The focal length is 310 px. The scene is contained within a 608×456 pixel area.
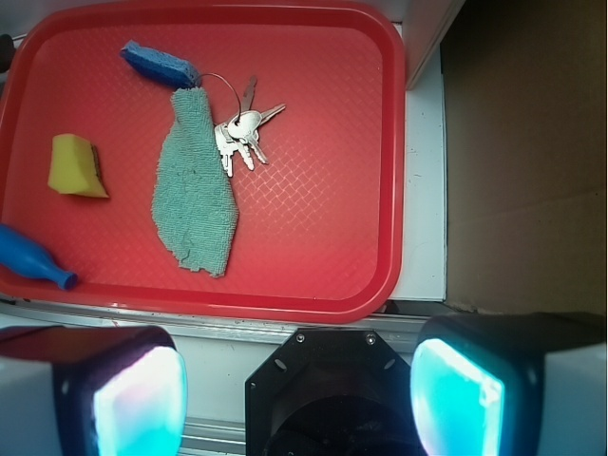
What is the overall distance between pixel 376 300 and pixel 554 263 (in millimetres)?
141

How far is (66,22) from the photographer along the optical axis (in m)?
0.312

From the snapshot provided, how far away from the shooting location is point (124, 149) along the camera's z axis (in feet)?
0.995

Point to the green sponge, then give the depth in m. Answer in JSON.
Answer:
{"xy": [76, 166], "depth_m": 0.272}

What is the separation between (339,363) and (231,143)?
21.8cm

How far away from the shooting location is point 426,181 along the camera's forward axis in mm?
300

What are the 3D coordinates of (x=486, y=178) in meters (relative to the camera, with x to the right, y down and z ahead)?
(0.154, -0.042, 0.236)

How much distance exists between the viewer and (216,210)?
0.286 metres

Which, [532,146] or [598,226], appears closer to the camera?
[598,226]

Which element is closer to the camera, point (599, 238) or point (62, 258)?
point (599, 238)

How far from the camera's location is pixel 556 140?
0.165 metres

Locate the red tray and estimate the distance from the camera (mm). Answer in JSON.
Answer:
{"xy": [385, 190], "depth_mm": 293}

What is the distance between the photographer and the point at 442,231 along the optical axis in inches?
11.65

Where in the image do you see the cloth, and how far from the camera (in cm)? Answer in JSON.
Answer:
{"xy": [195, 195], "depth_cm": 29.0}

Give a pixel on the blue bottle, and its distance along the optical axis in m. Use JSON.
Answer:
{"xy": [33, 256], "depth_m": 0.274}

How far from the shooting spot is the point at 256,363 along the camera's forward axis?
0.289 metres

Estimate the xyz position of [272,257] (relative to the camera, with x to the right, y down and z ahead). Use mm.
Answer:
(-16, 24, 294)

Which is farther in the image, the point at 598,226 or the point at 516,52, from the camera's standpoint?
the point at 516,52

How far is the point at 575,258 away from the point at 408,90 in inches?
8.67

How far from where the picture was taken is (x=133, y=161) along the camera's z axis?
0.992 ft

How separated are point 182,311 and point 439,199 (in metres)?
0.263
